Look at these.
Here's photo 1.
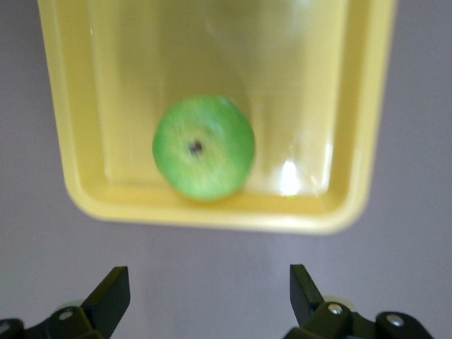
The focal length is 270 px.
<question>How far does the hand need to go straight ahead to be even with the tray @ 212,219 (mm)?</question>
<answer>76 mm.</answer>
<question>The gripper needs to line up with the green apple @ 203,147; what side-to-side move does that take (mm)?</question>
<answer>Left by 5 mm.</answer>
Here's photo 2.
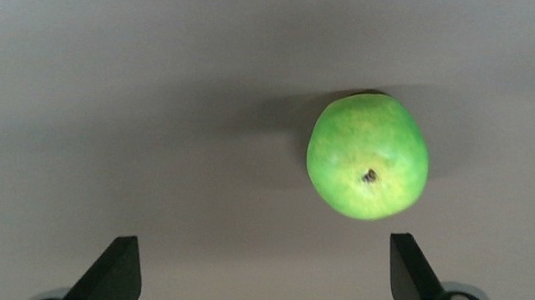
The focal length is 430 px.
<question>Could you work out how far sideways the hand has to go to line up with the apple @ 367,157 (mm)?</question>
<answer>Right by 55 mm.</answer>
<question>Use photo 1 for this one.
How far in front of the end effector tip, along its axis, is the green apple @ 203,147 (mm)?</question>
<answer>25 mm.</answer>
